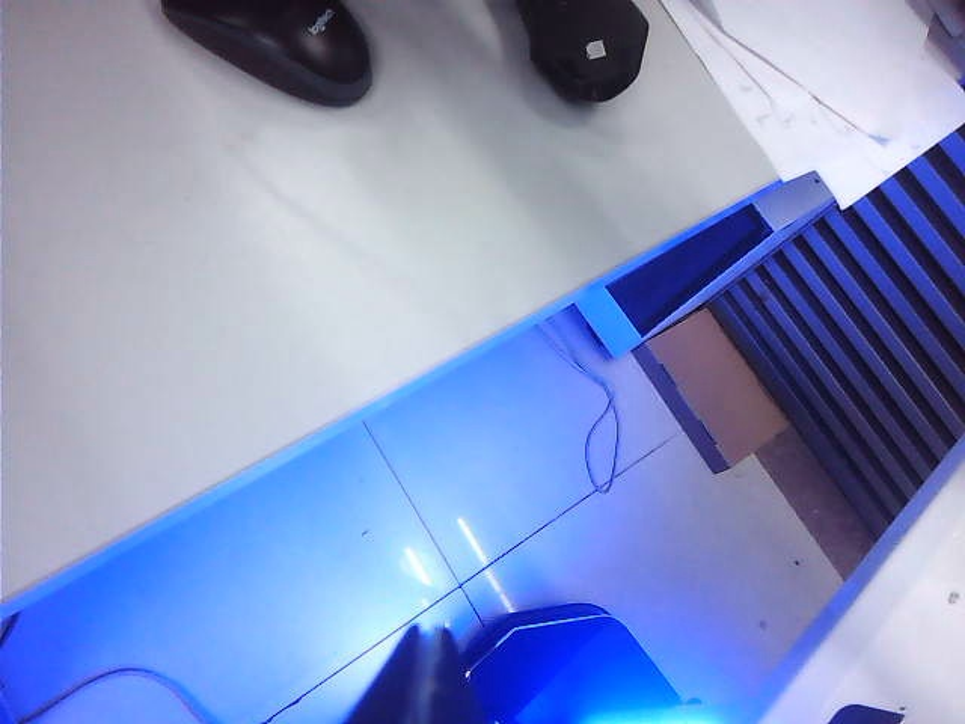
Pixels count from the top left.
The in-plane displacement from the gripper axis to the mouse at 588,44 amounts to 6.0 cm to the right and 4.8 cm up.
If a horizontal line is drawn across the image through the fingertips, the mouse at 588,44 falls above it.
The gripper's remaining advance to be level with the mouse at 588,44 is 37.4 cm.
